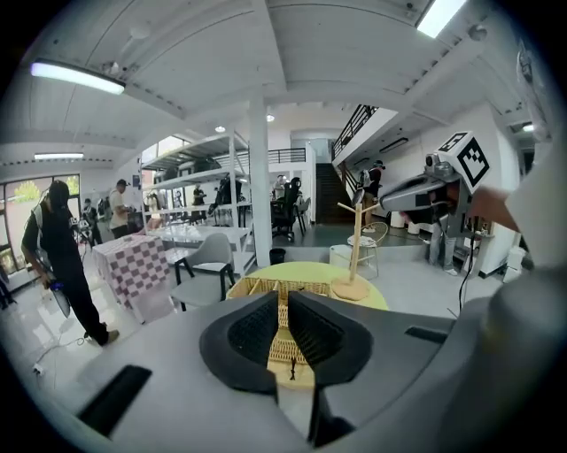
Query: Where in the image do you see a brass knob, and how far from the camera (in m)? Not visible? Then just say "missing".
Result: missing
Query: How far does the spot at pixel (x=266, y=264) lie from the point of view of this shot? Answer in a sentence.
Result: The spot at pixel (x=266, y=264) has a depth from the camera of 2.06 meters.
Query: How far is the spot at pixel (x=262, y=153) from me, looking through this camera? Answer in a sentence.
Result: In this image, the depth of the spot at pixel (x=262, y=153) is roughly 1.71 meters.
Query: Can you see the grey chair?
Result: yep
